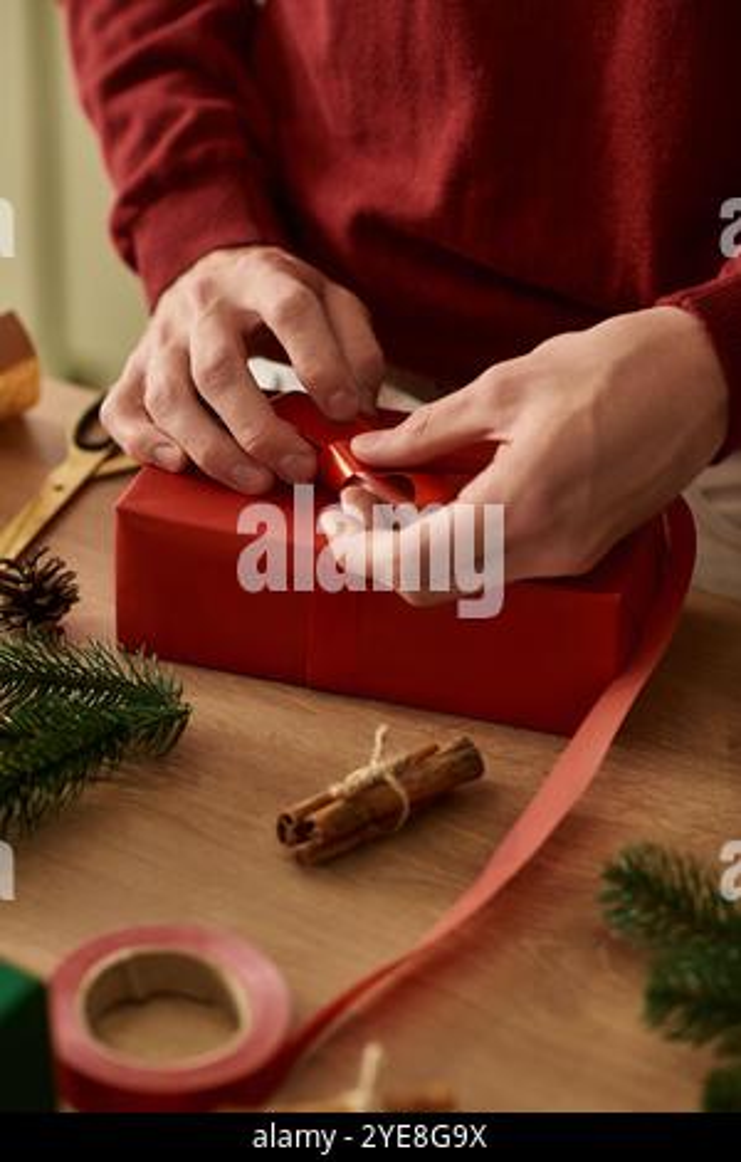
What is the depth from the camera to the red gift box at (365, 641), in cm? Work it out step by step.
Edges: (115, 575), (642, 631)
Actual span parallel to the image plane: about 30.4 cm
Apparent span = sqrt((642 - 115)^2 + (631 - 575)^2) = 530 px
Focal length: about 1880 px
Distance = focal length * actual span / apparent span = 1880 * 30.4 / 530 = 107.8 cm
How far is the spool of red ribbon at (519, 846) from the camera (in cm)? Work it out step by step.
Edges: (56, 1072), (681, 607)
Actual span parallel to the image plane: about 34.5 cm
Apparent span = sqrt((681 - 56)^2 + (1072 - 607)^2) = 779 px
Distance = focal length * actual span / apparent span = 1880 * 34.5 / 779 = 83.3 cm
